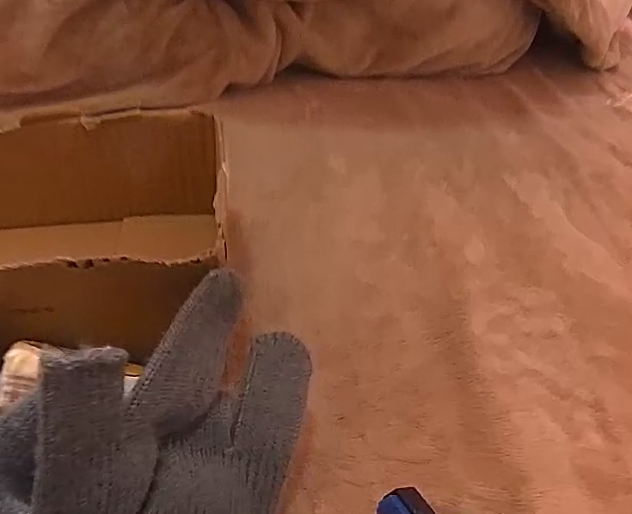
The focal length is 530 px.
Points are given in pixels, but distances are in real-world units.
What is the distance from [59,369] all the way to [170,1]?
375mm

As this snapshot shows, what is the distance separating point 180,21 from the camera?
403mm

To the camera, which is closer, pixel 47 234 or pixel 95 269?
pixel 95 269

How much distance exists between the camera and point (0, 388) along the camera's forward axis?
15.7 centimetres

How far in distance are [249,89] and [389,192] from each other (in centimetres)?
17.4

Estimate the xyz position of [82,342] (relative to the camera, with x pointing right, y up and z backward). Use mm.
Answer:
(-95, -34, -198)

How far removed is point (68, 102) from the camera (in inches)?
15.55

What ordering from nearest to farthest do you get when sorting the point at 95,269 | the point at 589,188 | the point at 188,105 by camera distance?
the point at 95,269, the point at 589,188, the point at 188,105

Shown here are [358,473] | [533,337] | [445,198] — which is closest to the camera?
[358,473]

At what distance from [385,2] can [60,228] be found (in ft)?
1.085

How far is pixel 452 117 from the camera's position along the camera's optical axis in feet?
1.421

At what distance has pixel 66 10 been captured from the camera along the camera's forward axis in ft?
1.158

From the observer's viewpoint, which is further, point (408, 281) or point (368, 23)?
point (368, 23)

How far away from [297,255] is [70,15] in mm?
271

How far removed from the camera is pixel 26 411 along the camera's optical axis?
0.468ft

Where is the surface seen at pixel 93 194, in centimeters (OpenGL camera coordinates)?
(-12.5, 3.9, -28.5)

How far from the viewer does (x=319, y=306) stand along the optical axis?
0.265 meters

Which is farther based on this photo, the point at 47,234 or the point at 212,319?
the point at 47,234

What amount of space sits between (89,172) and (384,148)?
0.206 m

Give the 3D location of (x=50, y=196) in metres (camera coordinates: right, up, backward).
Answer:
(-0.152, 0.039, -0.281)

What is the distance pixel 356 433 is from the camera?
21.6 cm

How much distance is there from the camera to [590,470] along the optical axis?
8.33 inches
